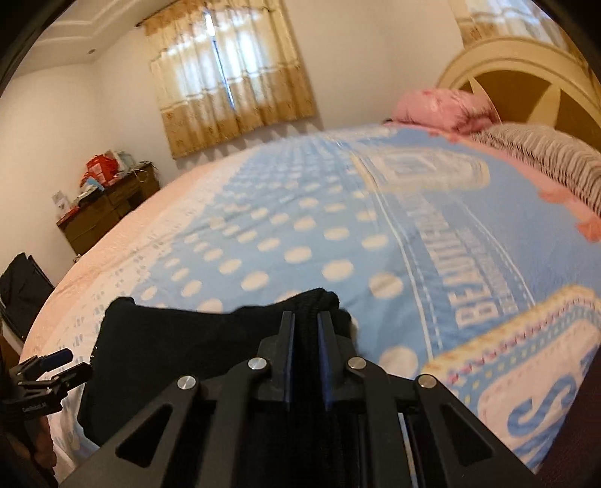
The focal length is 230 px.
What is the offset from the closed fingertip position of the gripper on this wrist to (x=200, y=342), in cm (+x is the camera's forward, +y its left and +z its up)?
(2.9, 8.1, -2.9)

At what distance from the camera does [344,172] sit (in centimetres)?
48.2

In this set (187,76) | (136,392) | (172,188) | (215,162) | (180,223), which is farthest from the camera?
(187,76)

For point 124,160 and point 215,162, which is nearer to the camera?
point 215,162

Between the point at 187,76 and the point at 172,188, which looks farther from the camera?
the point at 187,76

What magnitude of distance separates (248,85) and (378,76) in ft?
4.020

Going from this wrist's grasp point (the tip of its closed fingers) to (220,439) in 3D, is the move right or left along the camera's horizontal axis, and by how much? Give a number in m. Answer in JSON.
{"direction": "left", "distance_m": 0.022}

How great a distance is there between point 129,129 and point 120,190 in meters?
0.910

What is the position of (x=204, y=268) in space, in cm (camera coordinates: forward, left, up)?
(30.0, 13.6, -1.3)

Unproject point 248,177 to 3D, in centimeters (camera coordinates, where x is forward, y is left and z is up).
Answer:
(65.7, 16.5, 24.6)

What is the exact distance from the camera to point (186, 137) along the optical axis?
1.928 metres

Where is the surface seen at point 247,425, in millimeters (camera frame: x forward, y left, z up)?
(49, 15, -45)

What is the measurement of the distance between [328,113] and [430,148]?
66.54 inches

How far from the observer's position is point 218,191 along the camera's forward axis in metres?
0.628

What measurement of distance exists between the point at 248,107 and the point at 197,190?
1588 mm

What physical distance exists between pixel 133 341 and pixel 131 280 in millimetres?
224

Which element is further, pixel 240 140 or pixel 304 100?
pixel 240 140

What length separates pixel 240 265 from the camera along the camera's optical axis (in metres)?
0.283

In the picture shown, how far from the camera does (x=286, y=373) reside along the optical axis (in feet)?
0.239

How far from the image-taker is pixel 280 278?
24.5 centimetres

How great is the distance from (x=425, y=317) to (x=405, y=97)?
52.45 inches

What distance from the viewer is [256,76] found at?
161.7cm

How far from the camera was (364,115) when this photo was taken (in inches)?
73.10

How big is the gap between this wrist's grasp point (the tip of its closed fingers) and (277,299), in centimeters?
9.5

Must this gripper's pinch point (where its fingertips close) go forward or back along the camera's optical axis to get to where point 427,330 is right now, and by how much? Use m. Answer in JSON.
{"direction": "forward", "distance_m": 0.029}

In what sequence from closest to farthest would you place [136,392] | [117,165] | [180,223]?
[136,392], [180,223], [117,165]

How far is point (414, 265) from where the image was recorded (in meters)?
0.212
